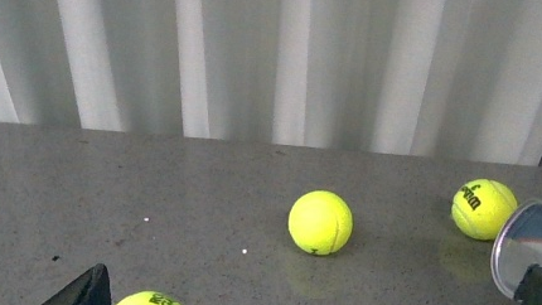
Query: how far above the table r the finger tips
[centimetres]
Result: 27.0 centimetres.
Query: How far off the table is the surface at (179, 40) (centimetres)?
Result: 14.7 centimetres.
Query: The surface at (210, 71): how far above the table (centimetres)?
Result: 10.9 centimetres.
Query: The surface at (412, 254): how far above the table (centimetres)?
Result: 0.0 centimetres.
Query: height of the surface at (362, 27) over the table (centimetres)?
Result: 17.8 centimetres.
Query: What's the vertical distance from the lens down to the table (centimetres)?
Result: 34.1 centimetres.
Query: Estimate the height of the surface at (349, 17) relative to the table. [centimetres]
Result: 18.9 centimetres.
